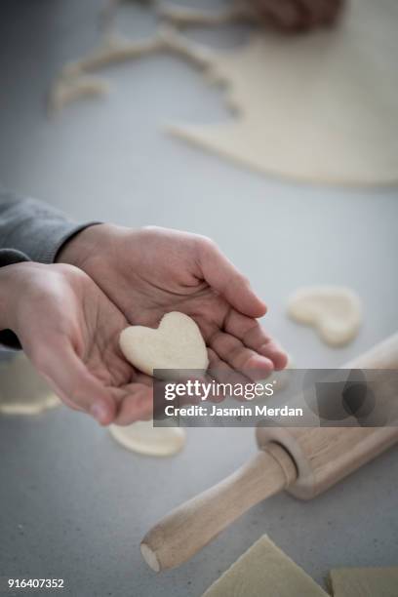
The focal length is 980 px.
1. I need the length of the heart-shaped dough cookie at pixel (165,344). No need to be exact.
roughly 5 centimeters
